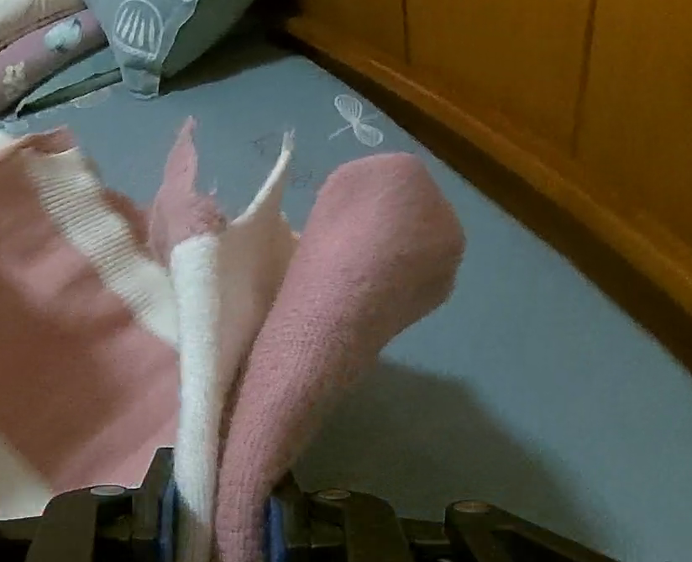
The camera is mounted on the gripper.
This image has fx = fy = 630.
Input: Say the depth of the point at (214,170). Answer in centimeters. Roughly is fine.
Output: 64 cm from the camera.
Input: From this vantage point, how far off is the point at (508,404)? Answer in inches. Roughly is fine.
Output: Its depth is about 16 in.
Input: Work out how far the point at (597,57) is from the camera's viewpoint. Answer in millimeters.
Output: 415 mm, roughly.
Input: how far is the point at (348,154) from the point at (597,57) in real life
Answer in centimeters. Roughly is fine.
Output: Looks like 30 cm.
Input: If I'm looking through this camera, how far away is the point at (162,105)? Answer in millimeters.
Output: 790 mm.
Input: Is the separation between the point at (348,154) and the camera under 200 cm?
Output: yes
